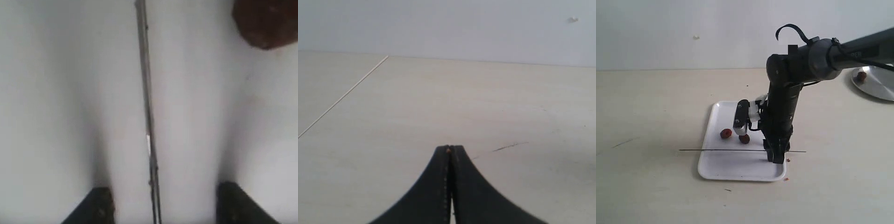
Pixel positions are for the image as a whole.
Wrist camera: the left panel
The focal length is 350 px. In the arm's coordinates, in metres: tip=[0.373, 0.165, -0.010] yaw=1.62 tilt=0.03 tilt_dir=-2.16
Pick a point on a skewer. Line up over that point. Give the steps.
Skewer: at (149, 128)
Where the gripper would land: (163, 200)
Offset right in the image ≈ -0.006 m
Offset up in the image ≈ 0.027 m
Image right, in the arm's axes = (cos(yaw), sin(yaw)) = (cos(1.62), sin(1.62)) = (-0.049, 0.999)
Image up, in the arm's axes = (-sin(yaw), cos(yaw)) = (-0.999, -0.049)
Move = offset right × image right + offset up × image up = -0.006 × (-0.049, 0.999) + 0.027 × (-0.999, -0.049) = (-0.027, -0.007) m
Goal = tip + move = (0.373, 0.165) + (-0.027, -0.007) = (0.346, 0.158) m
Length of the move = √((-0.027)² + (-0.007)²) = 0.028 m
Already lined up (within 0.02 m)? 0.028 ≥ 0.02, so no
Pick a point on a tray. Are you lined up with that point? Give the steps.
Tray: at (18, 63)
Where the gripper would land: (163, 200)
Offset right in the image ≈ -0.048 m
Offset up in the image ≈ 0.048 m
Image right, in the arm's axes = (cos(yaw), sin(yaw)) = (cos(1.62), sin(1.62)) = (-0.049, 0.999)
Image up, in the arm's axes = (-sin(yaw), cos(yaw)) = (-0.999, -0.049)
Move = offset right × image right + offset up × image up = -0.048 × (-0.049, 0.999) + 0.048 × (-0.999, -0.049) = (-0.046, -0.050) m
Goal = tip + move = (0.373, 0.165) + (-0.046, -0.050) = (0.327, 0.115) m
Length of the move = √((-0.046)² + (-0.050)²) = 0.068 m
Lined up (within 0.02 m)? 0.068 ≥ 0.02, so no
